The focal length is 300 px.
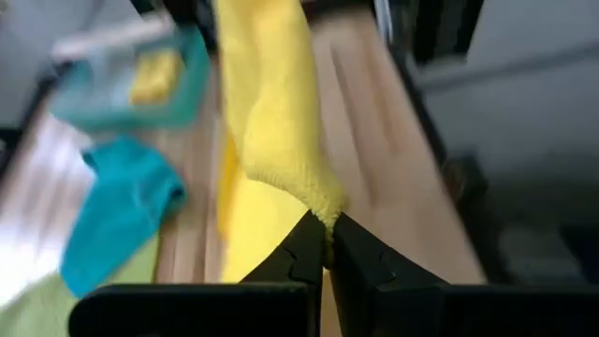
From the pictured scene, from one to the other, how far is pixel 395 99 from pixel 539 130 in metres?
1.19

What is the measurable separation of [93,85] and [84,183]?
207 mm

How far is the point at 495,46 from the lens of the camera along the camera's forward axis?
61.63 inches

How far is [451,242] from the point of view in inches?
13.18

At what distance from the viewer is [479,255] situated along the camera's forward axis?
12.68 inches

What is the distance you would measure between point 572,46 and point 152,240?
199.5 centimetres

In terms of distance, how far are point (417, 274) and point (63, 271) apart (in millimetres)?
501

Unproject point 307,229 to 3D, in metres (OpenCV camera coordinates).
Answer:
(0.002, 0.016, 0.084)

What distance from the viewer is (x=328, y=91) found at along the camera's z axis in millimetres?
499

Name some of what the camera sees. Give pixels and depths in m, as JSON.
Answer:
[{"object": "yellow towel", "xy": [326, 208], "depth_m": 0.100}]

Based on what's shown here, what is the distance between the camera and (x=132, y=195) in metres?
0.44

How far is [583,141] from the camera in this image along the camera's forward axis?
120.1cm

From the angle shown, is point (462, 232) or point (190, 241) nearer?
point (462, 232)

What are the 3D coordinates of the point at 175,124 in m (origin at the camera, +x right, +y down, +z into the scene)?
(-0.217, -0.080, 0.521)

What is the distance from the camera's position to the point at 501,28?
1626 mm

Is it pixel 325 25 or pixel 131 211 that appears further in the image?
pixel 325 25

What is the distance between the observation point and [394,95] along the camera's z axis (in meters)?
0.47

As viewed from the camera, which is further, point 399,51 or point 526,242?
point 399,51
